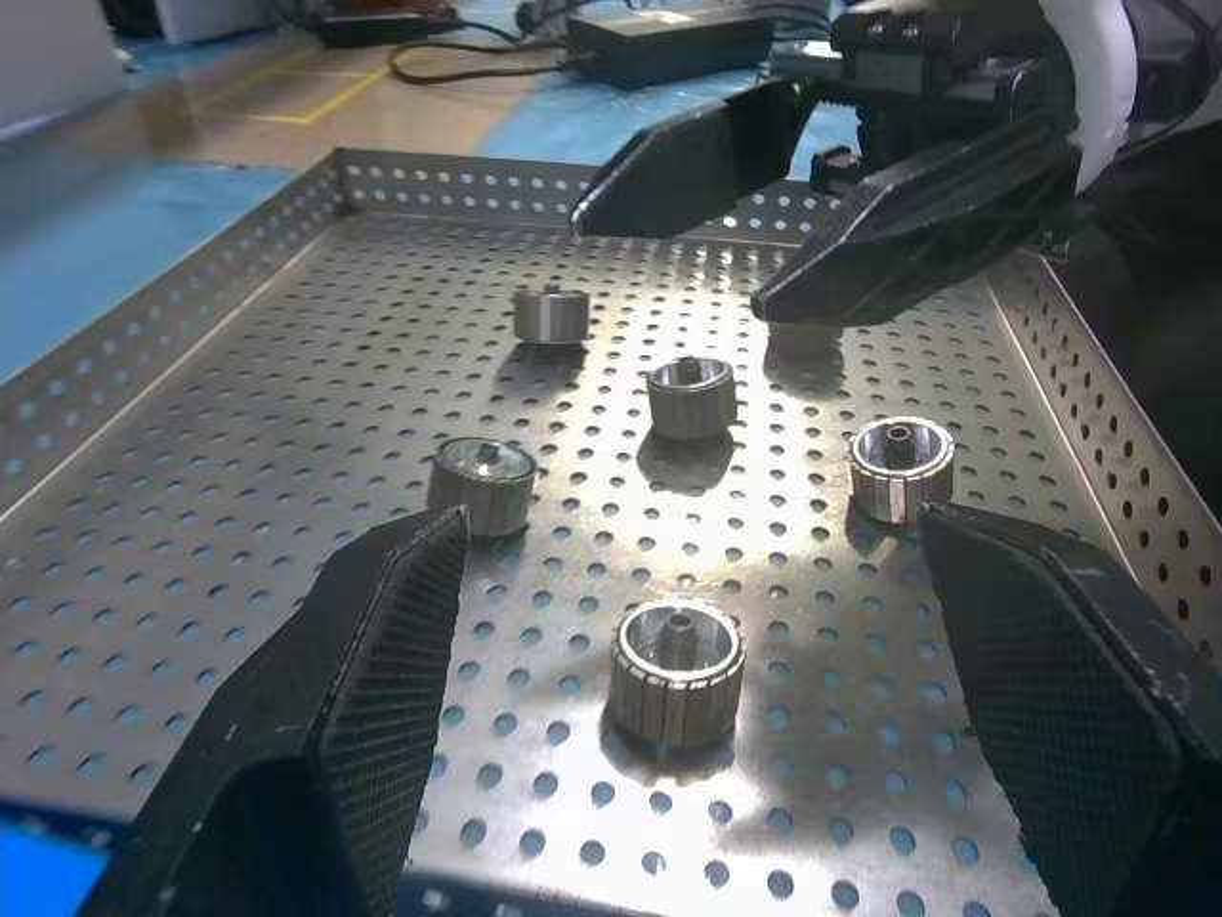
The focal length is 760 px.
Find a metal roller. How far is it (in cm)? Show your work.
Location: (902, 457)
Edge pixels: (902, 417), (902, 522)
Size in the image = 522 - 417 = 105 px
Actual size: about 3.9 cm
Depth = focal length * actual size / size in the image = 760 * 3.9 / 105 = 28.2 cm
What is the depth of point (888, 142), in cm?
19.7
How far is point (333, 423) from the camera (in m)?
0.314
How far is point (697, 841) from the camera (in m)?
0.184
